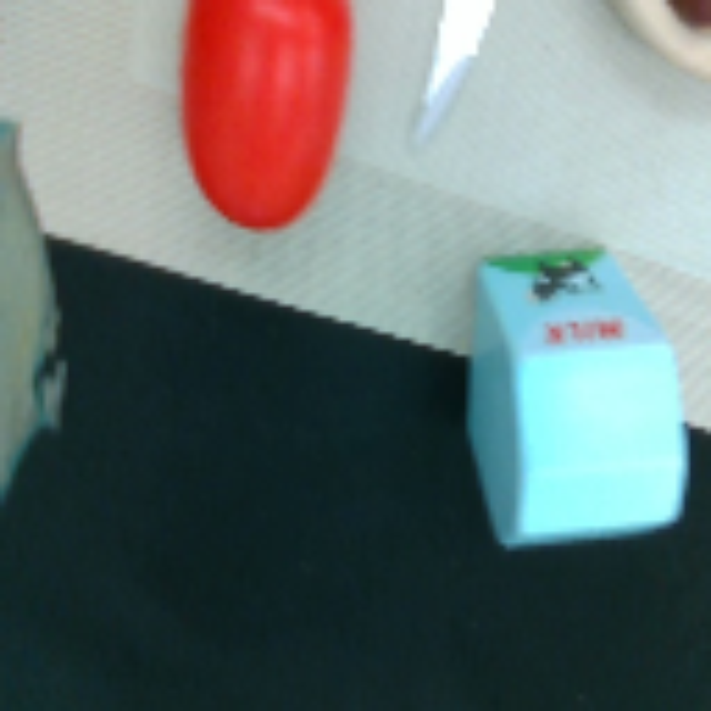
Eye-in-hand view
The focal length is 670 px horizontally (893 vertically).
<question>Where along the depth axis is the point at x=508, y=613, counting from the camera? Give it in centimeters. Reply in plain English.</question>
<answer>The point at x=508, y=613 is at a depth of 26.0 cm.</answer>
